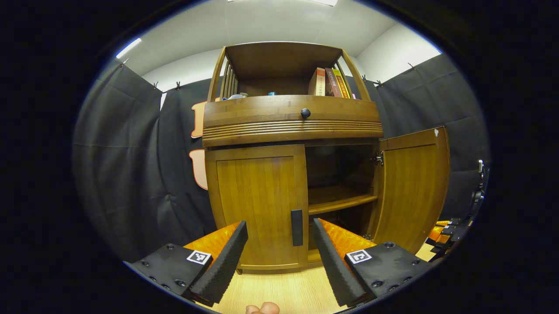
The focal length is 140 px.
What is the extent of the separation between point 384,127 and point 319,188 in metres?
0.864

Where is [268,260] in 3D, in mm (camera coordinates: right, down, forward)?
(-37, 400, 366)

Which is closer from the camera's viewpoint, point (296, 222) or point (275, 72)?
point (296, 222)

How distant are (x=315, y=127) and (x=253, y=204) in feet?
0.965

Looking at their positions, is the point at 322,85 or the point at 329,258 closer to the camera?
the point at 329,258

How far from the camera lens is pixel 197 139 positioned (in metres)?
0.857

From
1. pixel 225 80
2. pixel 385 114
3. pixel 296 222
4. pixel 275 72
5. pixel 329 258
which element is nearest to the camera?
pixel 329 258

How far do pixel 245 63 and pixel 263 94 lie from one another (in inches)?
10.30

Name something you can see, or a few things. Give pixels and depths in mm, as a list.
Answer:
- inner shelf [340,203]: 414 mm
- wooden shoe cabinet [290,126]: 360 mm
- black vertical handle [297,221]: 346 mm
- round knob [305,113]: 343 mm

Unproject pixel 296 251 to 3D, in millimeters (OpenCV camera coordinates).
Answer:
(57, 348, 365)

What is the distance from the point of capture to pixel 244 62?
58.7 centimetres

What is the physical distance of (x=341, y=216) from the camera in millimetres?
697

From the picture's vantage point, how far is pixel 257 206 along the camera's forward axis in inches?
14.26

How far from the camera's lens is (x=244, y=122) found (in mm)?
354

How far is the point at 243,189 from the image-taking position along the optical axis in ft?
1.182

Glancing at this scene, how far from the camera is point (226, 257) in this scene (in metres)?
0.072

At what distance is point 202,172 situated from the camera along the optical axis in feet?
2.821

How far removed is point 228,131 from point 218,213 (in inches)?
10.52
